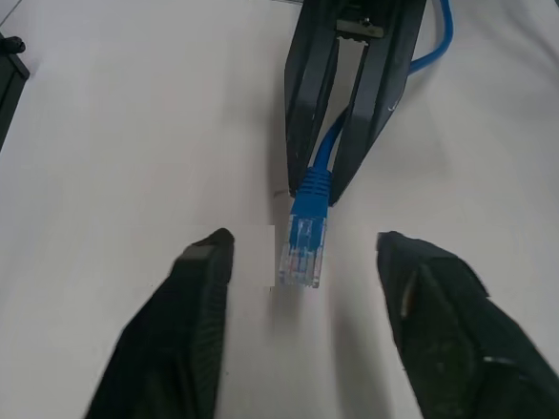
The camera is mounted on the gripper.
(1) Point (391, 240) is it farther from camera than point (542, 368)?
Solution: Yes.
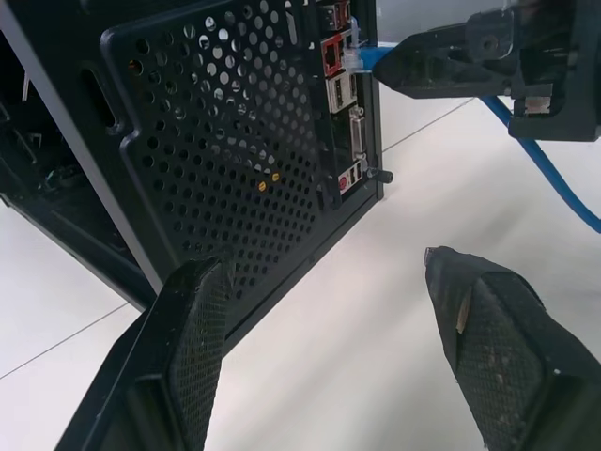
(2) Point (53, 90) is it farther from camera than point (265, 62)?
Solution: No.
